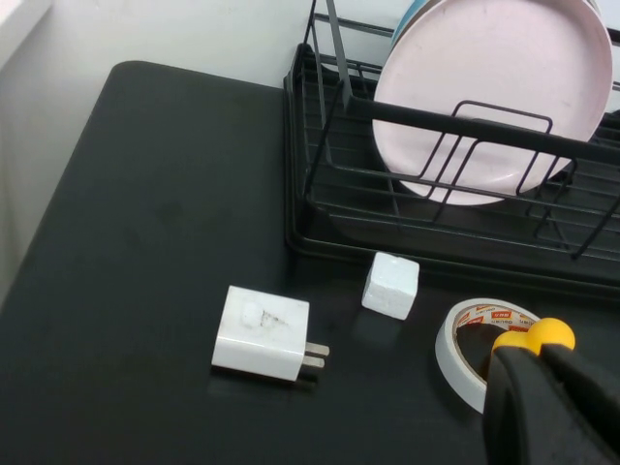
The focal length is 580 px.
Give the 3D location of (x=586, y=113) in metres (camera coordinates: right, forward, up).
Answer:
(0.245, 0.516, 0.111)

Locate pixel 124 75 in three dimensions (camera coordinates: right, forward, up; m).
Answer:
(-0.190, 0.615, 0.173)

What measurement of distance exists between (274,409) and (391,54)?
0.291m

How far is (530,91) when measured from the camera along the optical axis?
50.8 cm

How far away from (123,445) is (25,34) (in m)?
0.433

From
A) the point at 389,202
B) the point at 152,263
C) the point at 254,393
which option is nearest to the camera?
the point at 254,393

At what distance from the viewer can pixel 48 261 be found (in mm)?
397

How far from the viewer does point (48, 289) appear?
0.379 meters

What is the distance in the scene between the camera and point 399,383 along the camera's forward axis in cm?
38.2

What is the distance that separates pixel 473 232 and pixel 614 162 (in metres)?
0.118

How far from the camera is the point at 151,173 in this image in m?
0.497

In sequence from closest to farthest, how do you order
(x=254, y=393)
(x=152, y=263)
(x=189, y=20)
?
(x=254, y=393), (x=152, y=263), (x=189, y=20)

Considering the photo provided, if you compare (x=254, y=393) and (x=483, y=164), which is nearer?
(x=254, y=393)

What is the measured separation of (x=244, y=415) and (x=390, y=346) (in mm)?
118

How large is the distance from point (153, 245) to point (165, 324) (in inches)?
3.00

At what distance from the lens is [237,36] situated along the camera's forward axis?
644 millimetres

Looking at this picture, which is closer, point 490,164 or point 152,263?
point 152,263

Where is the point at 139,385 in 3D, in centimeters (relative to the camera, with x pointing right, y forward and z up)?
(-9.6, 34.0, -8.4)

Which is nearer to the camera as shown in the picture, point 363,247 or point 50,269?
point 50,269

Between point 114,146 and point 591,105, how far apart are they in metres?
0.416

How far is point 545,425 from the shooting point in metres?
0.081

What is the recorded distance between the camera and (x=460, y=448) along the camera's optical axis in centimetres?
35.5

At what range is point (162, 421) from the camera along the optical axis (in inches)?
12.83
